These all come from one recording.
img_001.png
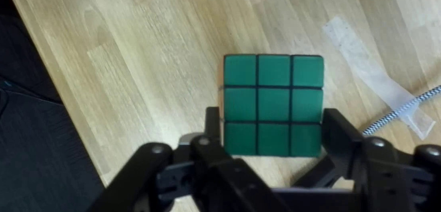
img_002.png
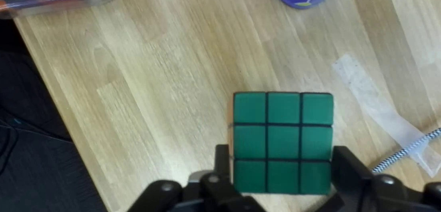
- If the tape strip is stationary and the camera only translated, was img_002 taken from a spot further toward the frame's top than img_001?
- yes
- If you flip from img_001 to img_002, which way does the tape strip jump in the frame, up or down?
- down
